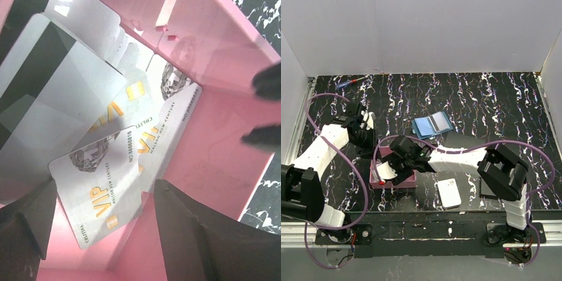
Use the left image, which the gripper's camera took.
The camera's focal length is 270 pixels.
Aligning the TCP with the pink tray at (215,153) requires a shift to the right.
